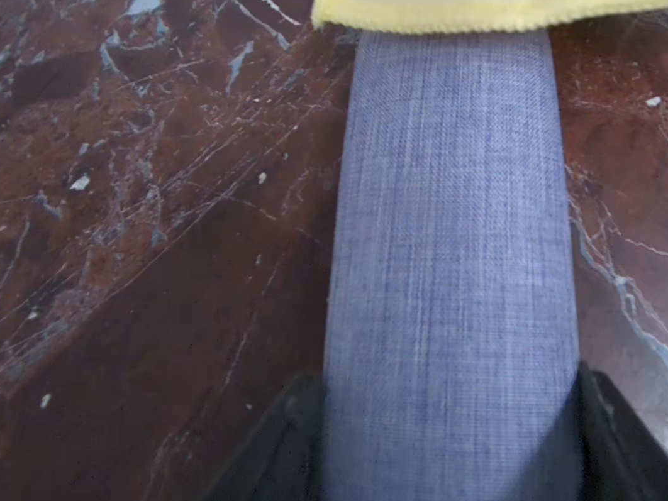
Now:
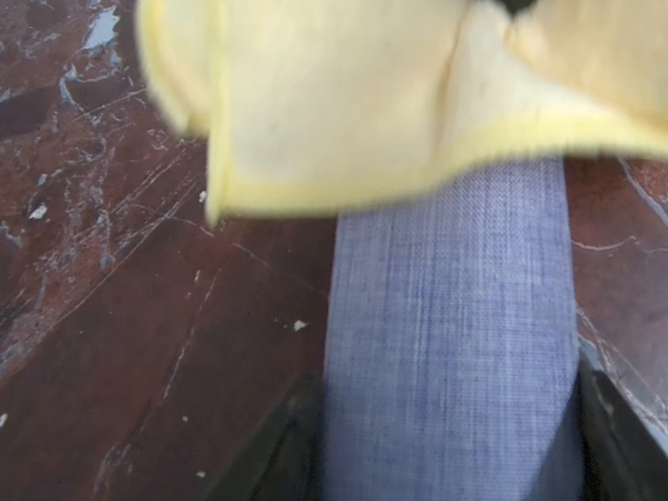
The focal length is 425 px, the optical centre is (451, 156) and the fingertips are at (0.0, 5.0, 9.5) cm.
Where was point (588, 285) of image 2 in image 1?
[663, 290]
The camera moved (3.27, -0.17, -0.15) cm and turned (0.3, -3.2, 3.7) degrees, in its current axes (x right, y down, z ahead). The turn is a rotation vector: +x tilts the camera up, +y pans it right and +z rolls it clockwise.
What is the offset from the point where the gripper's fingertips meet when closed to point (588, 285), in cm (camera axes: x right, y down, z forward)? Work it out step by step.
Match in image 1: (663, 290)
Lens distortion: small
With the camera's turn undone = (663, 290) rotated by (-0.3, 3.2, -3.7) degrees = (703, 281)
Parallax in x = 703 − 588 = 115 px
Pixels from centre = 703 − 451 = 252 px
Depth = (focal length × move right − pixels from centre × move ahead) / parallax = (425 × 3.27 − 252 × (-0.15)) / 115 = (1389.75 − (-37.8)) / 115 = 1427.55 / 115 = 12.4 cm
Right of the camera ≈ 4.0 cm
Down from the camera ≈ 3.5 cm
Offset = (right, down, depth) − fingertips = (4.0, 3.5, 12.4) − (0.0, 5.0, 9.5) = (4.0, -1.5, 2.9) cm
Between the fingers? no
